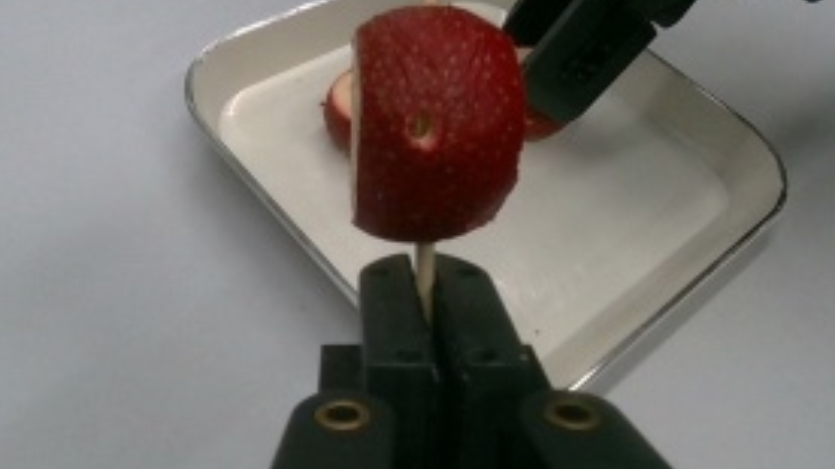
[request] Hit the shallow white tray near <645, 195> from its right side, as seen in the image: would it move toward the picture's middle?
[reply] yes
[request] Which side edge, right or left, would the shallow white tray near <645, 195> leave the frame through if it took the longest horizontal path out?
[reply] left
